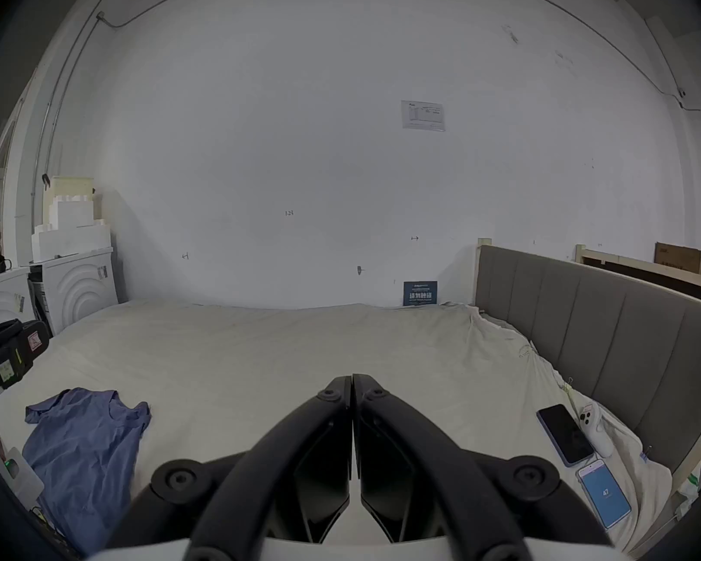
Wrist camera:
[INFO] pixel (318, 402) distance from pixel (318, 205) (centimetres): 113.9
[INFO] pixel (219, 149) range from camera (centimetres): 106.8
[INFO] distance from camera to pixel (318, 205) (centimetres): 113.7
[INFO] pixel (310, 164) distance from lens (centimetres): 109.1
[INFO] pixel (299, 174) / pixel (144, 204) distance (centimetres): 104.1
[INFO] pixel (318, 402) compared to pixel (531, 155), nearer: pixel (318, 402)
